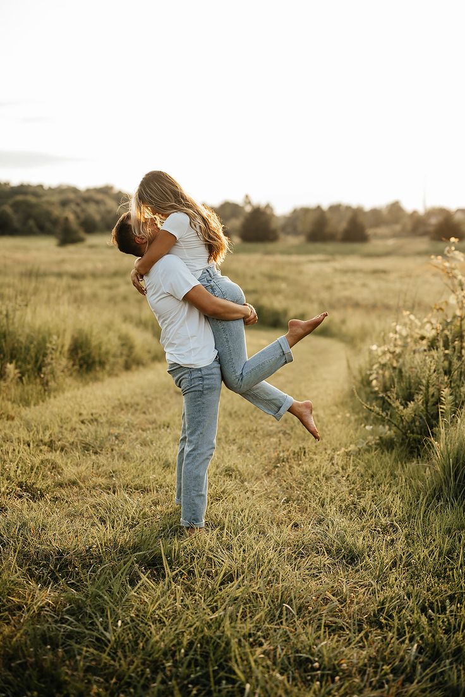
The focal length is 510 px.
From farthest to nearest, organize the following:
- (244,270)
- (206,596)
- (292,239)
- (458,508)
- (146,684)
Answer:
1. (292,239)
2. (244,270)
3. (458,508)
4. (206,596)
5. (146,684)

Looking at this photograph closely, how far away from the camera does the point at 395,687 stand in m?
2.01

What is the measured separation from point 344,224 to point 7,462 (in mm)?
59059

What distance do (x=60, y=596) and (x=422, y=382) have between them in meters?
3.64

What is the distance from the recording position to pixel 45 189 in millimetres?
64688

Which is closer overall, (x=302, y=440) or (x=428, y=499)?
(x=428, y=499)

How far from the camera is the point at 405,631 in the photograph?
7.54 feet

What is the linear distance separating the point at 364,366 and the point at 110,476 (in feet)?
13.6

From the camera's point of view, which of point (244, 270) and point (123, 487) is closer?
point (123, 487)

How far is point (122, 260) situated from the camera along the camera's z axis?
2806 cm

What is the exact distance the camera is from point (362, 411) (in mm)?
5797

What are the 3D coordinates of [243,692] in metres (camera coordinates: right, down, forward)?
(0.04, 1.33, 1.95)

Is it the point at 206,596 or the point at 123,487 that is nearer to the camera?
the point at 206,596

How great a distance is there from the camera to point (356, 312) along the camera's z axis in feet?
51.2

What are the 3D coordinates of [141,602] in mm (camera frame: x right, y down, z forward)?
(-420, 1177, 2340)

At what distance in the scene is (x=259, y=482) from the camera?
12.7ft

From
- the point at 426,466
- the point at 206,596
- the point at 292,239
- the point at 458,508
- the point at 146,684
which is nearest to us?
the point at 146,684

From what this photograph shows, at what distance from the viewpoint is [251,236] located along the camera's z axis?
2232 inches

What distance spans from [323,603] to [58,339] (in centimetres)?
576

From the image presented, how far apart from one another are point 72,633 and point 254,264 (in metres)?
24.8

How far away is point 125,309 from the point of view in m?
12.3

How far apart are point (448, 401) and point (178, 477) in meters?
2.21

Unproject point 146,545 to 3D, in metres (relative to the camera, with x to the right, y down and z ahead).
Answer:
(-0.48, 1.10, 2.81)
